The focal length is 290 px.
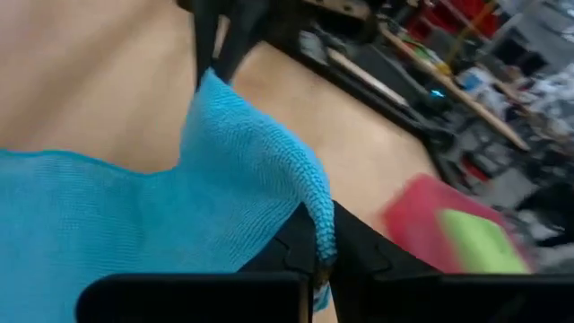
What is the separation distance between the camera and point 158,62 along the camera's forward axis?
29.7 centimetres

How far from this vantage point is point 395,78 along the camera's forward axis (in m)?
1.92

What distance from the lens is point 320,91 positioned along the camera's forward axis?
19.37 inches

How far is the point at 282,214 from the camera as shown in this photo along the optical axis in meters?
0.11

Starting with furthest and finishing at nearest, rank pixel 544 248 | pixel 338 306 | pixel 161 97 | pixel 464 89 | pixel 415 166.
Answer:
pixel 544 248 → pixel 464 89 → pixel 415 166 → pixel 161 97 → pixel 338 306

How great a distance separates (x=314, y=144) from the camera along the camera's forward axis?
0.37m

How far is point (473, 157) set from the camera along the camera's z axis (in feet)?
10.41

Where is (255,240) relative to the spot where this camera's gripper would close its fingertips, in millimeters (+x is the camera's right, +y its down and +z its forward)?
(-24, 13, 11)

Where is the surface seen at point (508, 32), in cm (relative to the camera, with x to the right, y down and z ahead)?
(291.2, -172.5, 379.5)

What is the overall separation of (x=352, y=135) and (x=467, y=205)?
0.18 metres

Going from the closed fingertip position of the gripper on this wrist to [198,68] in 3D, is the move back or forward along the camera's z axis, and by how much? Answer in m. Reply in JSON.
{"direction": "forward", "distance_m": 0.048}

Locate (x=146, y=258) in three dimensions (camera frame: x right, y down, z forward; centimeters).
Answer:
(-8.0, 5.4, 16.2)

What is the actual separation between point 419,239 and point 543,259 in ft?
11.23

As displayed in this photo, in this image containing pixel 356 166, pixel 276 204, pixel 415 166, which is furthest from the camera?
pixel 415 166

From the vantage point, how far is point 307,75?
50.0 centimetres

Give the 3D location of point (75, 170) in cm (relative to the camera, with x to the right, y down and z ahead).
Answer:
(-12.7, 0.4, 17.2)

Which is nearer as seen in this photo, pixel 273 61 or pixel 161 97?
pixel 161 97

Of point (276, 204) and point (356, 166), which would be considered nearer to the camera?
point (276, 204)

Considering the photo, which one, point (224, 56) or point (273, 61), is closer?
point (224, 56)

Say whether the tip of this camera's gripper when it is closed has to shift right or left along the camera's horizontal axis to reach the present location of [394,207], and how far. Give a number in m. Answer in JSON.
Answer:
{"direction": "right", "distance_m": 0.117}

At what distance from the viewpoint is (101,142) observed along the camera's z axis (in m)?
0.21

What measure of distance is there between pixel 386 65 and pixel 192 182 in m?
1.98

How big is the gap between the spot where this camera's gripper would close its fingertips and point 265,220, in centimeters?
2.3

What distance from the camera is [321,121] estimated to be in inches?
16.75

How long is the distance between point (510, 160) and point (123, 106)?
162.66 inches

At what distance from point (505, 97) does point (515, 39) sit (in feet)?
4.89

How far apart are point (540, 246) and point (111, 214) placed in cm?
383.7
